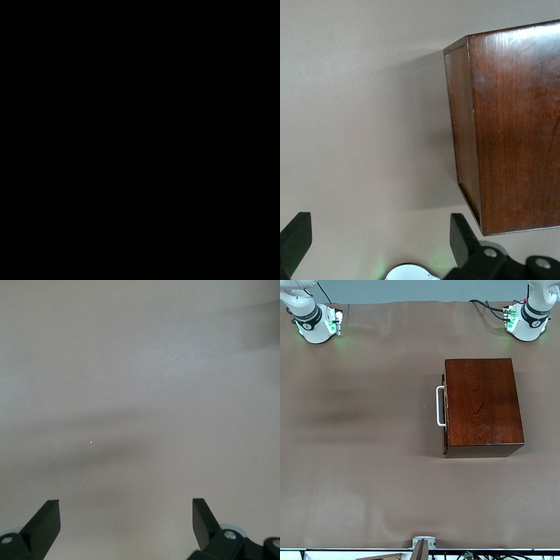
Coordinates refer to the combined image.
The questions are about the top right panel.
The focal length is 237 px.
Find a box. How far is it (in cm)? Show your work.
Position in the image: (527, 127)
Edge pixels: (515, 27), (537, 228)
Size in the image = sqrt((537 - 515)^2 + (228 - 27)^2) = 202 px
Real size ≈ 33.9 cm
Distance = focal length * real size / size in the image = 237 * 33.9 / 202 = 39.8 cm
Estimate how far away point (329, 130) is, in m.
0.608
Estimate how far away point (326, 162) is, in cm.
63.0
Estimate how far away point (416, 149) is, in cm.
61.3
